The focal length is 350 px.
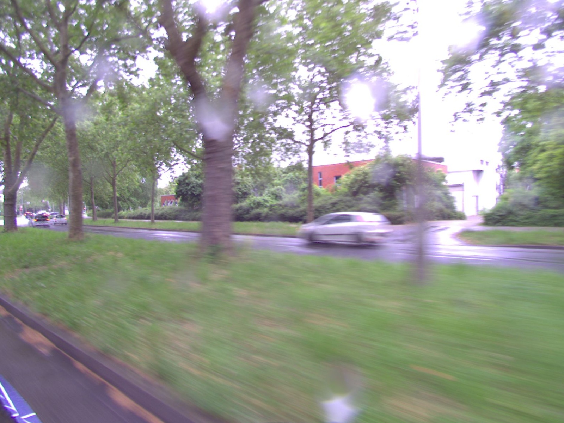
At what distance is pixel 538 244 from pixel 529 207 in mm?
7557

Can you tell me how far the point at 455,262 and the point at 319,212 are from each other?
59.1 feet

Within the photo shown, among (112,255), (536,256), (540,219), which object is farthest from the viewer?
(540,219)

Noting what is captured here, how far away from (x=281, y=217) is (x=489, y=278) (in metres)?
25.4

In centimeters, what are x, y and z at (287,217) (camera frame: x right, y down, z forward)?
(52, 51, 3126)

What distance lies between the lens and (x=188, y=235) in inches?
1118

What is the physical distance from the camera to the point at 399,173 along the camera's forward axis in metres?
27.1

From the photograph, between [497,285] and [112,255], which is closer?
[497,285]

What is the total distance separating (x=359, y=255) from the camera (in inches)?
577

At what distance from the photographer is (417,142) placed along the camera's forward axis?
4723 mm

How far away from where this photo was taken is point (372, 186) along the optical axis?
2861cm

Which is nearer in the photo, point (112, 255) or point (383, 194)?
point (112, 255)

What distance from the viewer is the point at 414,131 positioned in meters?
4.81

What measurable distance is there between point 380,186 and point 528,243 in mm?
14046

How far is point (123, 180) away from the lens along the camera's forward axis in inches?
1834

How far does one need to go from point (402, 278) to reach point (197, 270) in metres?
4.15

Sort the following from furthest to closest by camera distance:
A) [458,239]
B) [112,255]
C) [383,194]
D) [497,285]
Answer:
[383,194] > [458,239] > [112,255] > [497,285]

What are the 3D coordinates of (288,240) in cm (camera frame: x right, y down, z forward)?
(37, 166, 2097)

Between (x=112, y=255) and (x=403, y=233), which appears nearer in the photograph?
(x=112, y=255)

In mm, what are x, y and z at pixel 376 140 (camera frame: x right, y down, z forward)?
(6202, -4524, 22982)

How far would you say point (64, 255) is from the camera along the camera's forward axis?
426 inches

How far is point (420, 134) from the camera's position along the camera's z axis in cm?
471

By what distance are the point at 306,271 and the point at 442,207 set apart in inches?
1040
